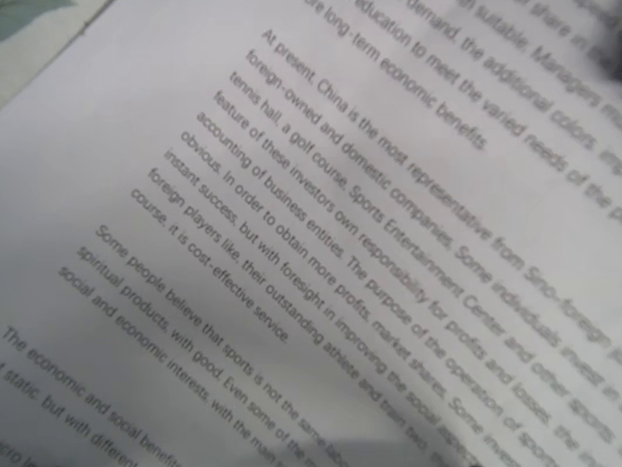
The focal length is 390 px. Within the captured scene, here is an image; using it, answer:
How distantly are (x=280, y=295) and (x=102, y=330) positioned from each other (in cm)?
4.6

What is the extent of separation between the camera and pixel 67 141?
9.4cm

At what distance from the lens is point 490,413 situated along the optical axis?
100 mm

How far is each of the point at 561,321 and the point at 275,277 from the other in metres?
0.068

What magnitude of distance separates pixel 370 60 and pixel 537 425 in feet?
0.301

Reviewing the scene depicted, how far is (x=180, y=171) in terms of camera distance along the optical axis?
102 millimetres

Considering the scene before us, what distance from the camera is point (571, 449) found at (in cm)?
9.9

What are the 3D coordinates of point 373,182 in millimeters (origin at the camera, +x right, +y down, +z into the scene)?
(15, -11, 101)

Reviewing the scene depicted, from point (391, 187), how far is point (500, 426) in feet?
0.199

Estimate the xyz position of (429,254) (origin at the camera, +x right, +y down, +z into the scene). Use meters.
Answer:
(0.029, 0.005, 0.103)

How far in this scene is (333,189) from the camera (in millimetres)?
100

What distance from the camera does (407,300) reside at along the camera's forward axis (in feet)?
0.340

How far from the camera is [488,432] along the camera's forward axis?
100 millimetres

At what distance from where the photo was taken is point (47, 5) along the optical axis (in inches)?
3.77

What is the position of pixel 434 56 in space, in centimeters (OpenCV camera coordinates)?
(2.9, -3.9, 10.3)

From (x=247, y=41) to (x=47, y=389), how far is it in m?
0.097

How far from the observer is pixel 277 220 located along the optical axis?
10.1cm

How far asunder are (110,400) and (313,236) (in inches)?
2.56
